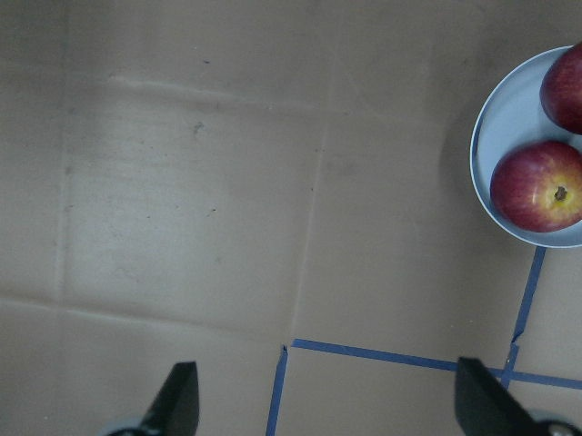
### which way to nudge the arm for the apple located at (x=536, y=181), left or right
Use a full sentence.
Relative to the gripper, the apple located at (x=536, y=181) is on the right.

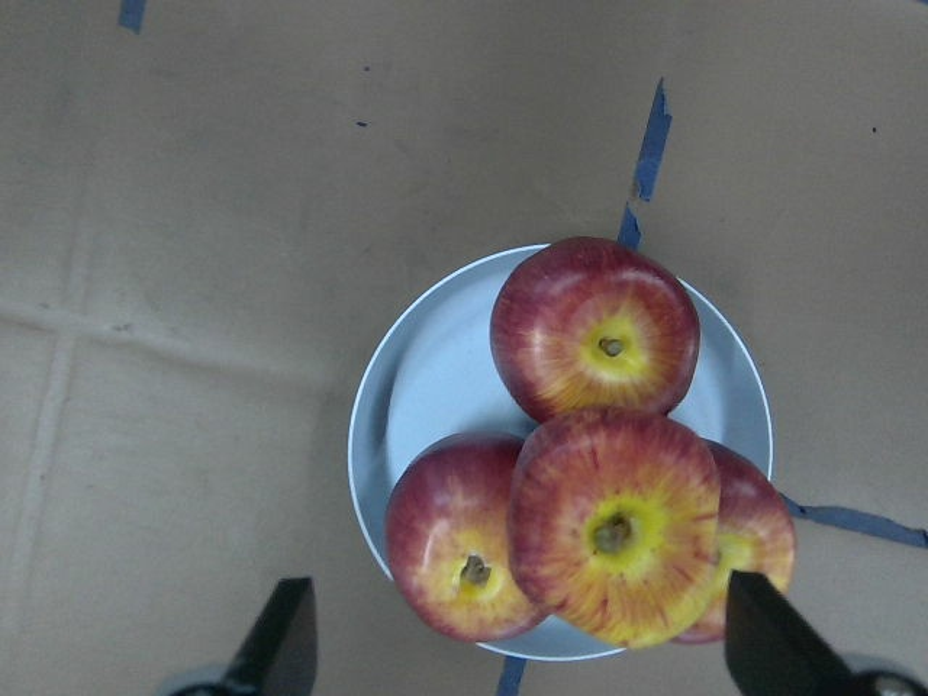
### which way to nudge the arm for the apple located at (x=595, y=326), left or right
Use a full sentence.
Relative to the gripper, the apple located at (x=595, y=326) is on the right.

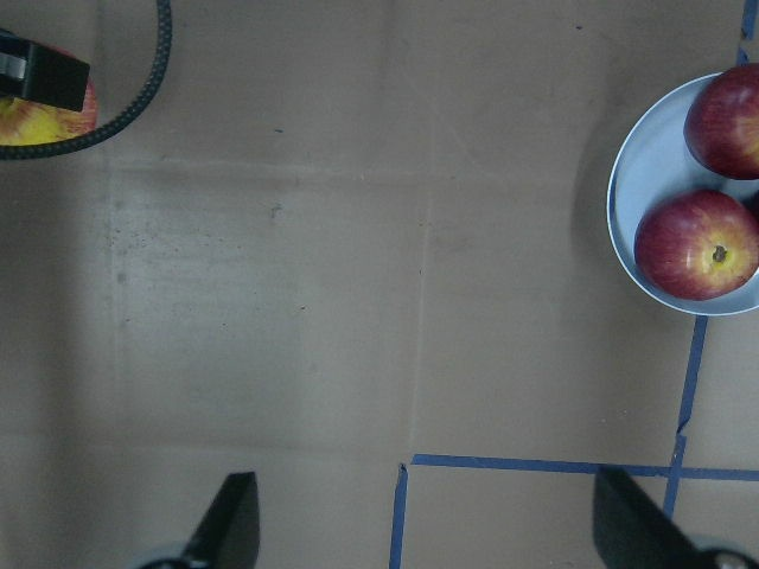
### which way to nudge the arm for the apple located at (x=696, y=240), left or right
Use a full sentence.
Relative to the gripper, the apple located at (x=696, y=240) is on the right.

